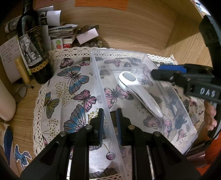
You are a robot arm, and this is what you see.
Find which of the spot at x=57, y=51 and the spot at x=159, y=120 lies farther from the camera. the spot at x=57, y=51
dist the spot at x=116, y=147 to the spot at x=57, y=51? about 28.1 cm
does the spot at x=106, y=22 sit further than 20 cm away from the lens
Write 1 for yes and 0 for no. 1
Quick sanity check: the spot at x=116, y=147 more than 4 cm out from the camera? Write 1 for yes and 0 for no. 1
